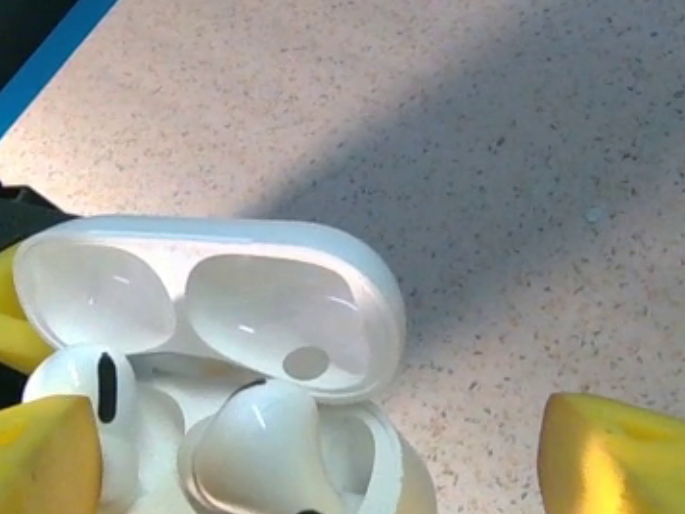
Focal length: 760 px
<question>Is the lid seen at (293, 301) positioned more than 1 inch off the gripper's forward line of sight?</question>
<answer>No.</answer>
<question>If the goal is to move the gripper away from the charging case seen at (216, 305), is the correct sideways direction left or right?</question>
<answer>Right.</answer>
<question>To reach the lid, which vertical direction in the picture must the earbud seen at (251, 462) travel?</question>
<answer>Up.</answer>
